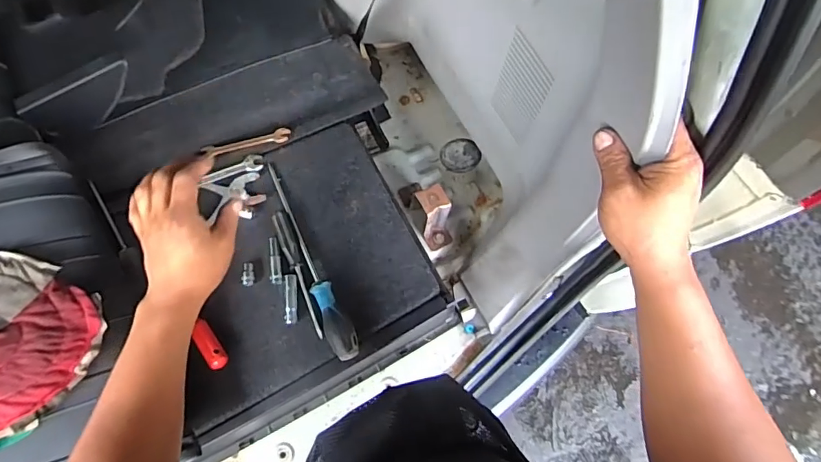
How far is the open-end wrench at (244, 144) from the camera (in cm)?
72.4
